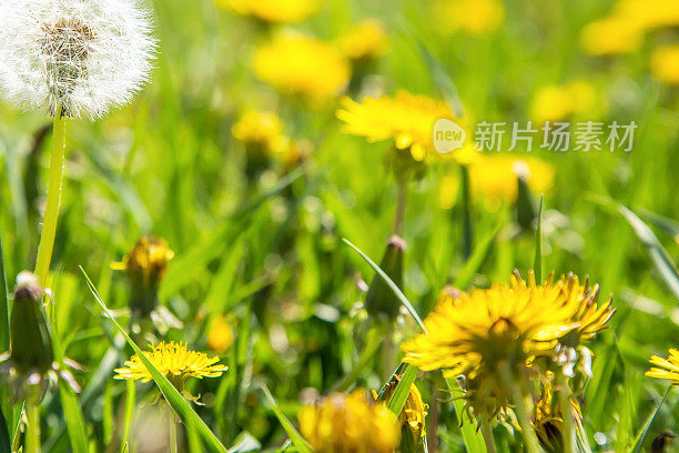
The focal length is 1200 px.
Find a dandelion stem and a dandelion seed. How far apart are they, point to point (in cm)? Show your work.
Dandelion stem: pixel (52, 200), depth ≈ 28.5 cm
Dandelion seed: pixel (64, 41), depth ≈ 29.7 cm
Gap in the image plane ≈ 3.9 cm
Depth gap = 29.7 - 28.5 = 1.2 cm
Straight-line distance = √(gap in the image plane² + depth gap²) = √(3.9² + 1.2²) = 4.1 cm
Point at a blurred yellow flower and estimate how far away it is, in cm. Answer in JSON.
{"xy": [396, 121], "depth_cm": 37.5}
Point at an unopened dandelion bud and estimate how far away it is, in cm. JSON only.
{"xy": [30, 326], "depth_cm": 27.5}
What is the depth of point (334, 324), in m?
0.40
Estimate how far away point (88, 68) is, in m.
0.30
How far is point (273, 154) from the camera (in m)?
0.48
